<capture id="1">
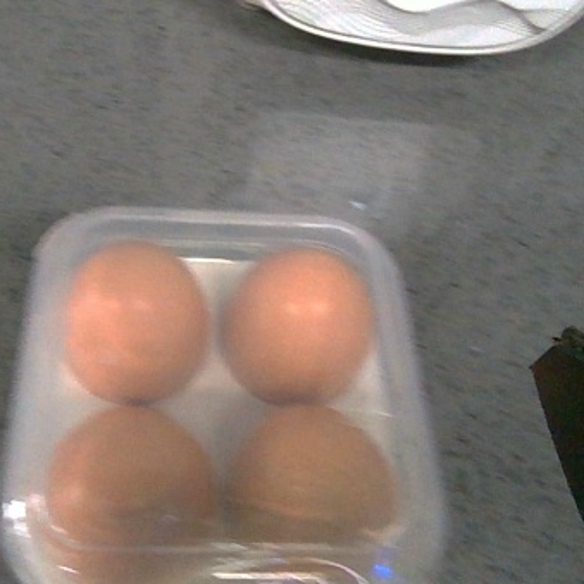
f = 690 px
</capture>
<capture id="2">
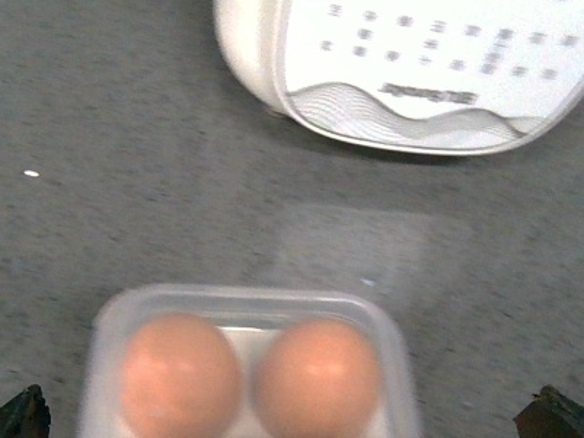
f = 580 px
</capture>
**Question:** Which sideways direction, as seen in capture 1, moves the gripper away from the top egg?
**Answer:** Right

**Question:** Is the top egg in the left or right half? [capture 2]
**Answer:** Left

